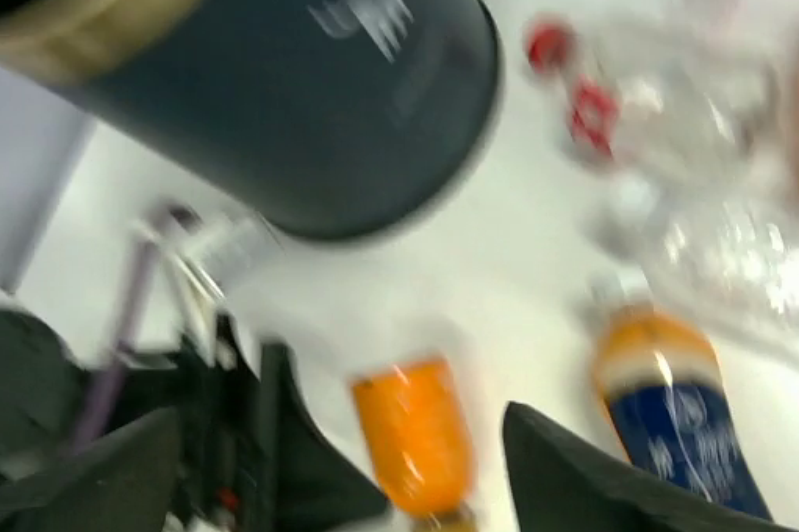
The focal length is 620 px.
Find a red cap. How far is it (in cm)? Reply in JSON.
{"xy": [549, 38], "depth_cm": 40.6}
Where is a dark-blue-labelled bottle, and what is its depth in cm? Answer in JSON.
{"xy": [657, 371], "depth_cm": 30.6}
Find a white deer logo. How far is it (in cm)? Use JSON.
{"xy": [371, 7], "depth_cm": 29.5}
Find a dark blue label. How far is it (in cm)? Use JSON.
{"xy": [674, 429], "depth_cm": 29.8}
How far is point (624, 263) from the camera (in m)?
0.380
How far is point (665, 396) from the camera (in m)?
0.301
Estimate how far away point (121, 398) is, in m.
0.266
